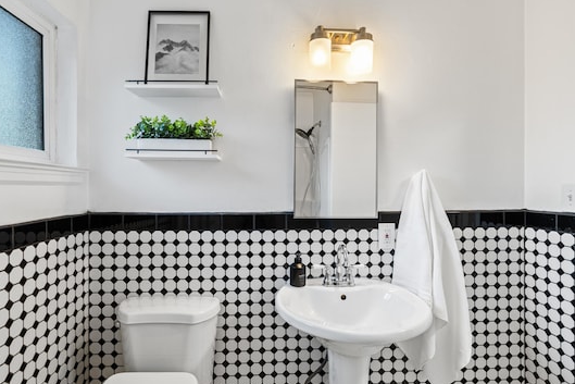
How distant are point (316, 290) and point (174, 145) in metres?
0.86

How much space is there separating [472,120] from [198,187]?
1.32 meters

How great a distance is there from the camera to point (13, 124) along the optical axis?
51.9 inches

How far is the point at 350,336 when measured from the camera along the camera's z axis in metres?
1.27

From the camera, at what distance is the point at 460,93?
71.1 inches

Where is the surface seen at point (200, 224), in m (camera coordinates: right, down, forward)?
(-0.39, 0.15, 1.70)

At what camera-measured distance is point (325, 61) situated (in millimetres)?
1659

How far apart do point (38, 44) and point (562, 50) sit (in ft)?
7.10

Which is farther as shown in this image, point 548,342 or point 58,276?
point 548,342

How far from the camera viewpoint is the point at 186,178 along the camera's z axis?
1.70 meters

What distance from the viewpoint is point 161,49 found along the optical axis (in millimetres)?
1655

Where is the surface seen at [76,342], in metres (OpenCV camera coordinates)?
(-0.89, 0.63, 1.58)

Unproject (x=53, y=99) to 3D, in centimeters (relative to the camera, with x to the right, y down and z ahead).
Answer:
(-100, -39, 155)

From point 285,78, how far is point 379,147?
0.54 metres

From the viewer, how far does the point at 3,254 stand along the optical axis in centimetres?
112

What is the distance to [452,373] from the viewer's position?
67.4 inches

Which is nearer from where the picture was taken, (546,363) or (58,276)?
(58,276)

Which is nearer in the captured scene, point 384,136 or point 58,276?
point 58,276

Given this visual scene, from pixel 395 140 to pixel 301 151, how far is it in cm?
44

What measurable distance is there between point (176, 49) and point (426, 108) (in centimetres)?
118

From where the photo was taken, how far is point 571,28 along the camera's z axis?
1.58 m
